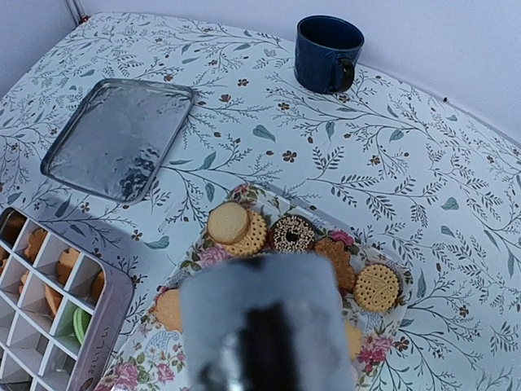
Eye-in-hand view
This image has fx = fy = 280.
Prompt: To line up with the dark blue mug, should the gripper slide right or left?
Response: right

Prompt: Against the floral tray at (x=149, y=362), is the dark blue mug down or up in the picture?
Response: up

Prompt: Which horizontal direction in the frame leads the floral tray at (x=149, y=362) to the dark blue mug?
Response: right

